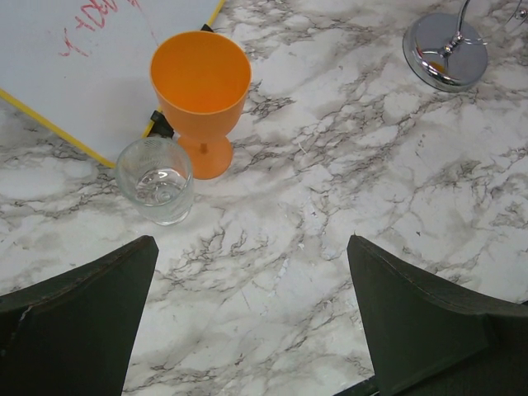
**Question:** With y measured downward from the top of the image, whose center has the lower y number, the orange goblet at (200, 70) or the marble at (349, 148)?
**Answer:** the orange goblet

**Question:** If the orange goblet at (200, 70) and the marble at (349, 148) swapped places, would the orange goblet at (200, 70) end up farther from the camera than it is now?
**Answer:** yes

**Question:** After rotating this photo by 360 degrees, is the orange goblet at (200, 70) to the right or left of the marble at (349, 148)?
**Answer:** left

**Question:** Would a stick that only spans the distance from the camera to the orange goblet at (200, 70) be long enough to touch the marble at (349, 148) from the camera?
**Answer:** no

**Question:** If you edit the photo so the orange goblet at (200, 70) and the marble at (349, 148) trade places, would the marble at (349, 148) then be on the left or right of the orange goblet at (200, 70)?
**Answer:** left

